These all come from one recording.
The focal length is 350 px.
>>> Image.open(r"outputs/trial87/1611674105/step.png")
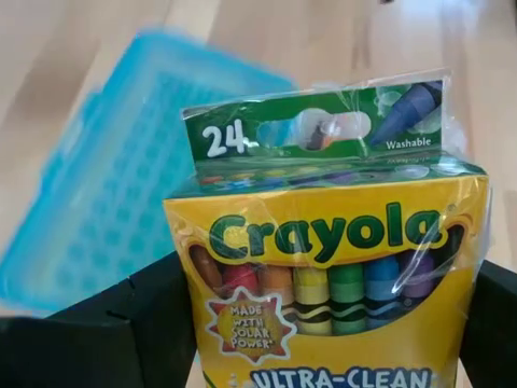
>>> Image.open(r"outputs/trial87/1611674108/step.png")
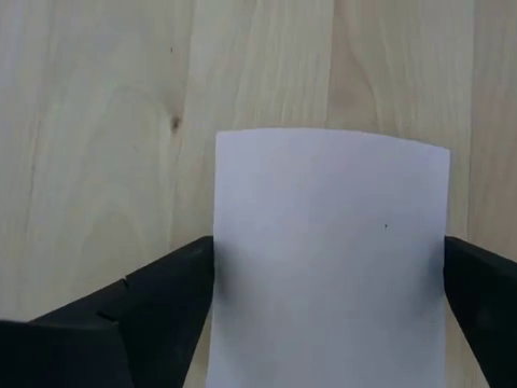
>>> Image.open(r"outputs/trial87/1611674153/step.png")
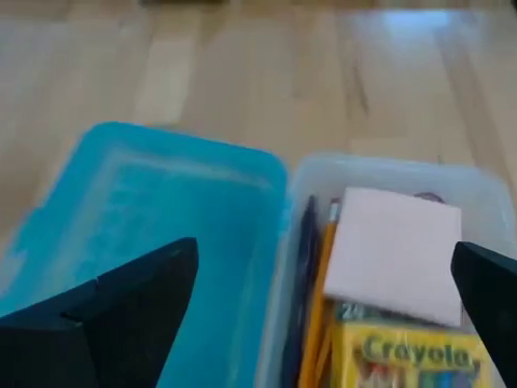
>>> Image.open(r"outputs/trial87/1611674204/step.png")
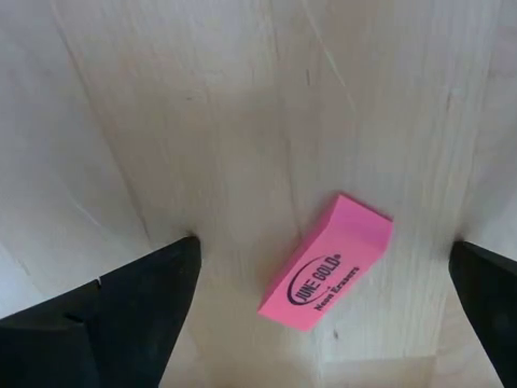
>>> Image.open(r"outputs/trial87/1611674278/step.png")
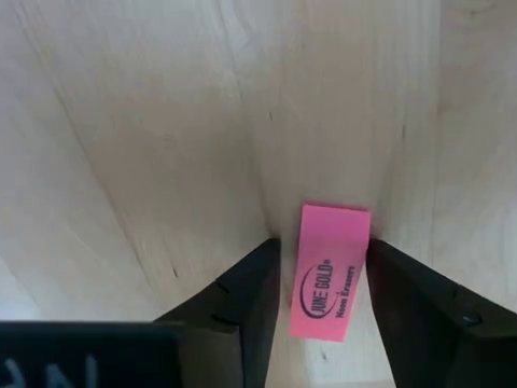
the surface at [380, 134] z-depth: 0.087 m.
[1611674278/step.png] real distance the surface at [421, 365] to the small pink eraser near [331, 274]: 0.038 m.
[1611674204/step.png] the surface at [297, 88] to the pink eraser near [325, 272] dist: 0.054 m.
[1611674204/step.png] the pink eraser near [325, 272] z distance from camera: 0.103 m.
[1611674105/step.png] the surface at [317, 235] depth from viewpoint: 0.072 m.
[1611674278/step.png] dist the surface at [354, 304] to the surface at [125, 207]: 0.079 m.
